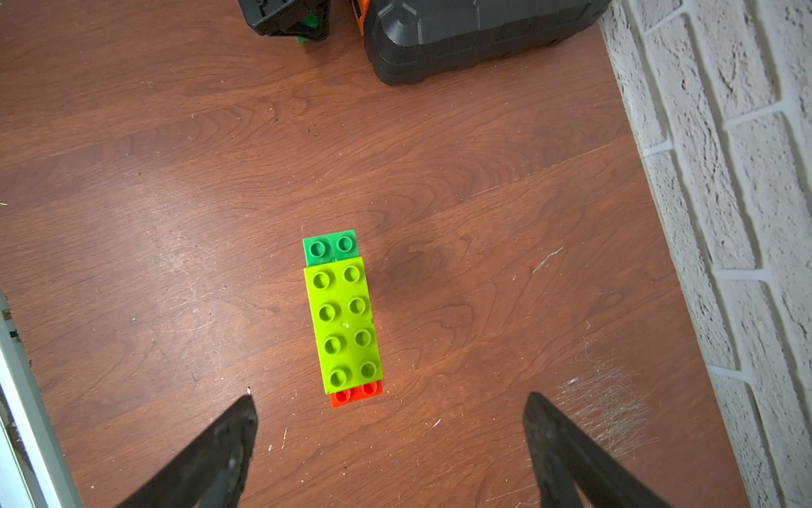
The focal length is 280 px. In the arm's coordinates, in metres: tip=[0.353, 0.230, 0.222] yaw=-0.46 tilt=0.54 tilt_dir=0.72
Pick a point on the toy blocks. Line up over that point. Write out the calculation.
Toy blocks: at (347, 325)
Where the gripper would land: (369, 353)
Error right in the image ≈ -0.012 m
Error up in the image ≈ 0.014 m
Image right, in the arm's axes = (cos(yaw), sin(yaw)) = (cos(-0.46), sin(-0.46)) = (0.896, -0.444)
Image up, in the arm's axes = (-sin(yaw), cos(yaw)) = (0.444, 0.896)
Move = error right * image right + error up * image up = -0.012 * (0.896, -0.444) + 0.014 * (0.444, 0.896) = (-0.005, 0.018) m
Goal = tip + move = (0.353, 0.230) + (-0.005, 0.018) = (0.348, 0.248) m
Distance to move = sqrt((-0.005)^2 + 0.018^2) = 0.019 m
Lined up already (within 0.02 m)? 0.019 < 0.02, so yes
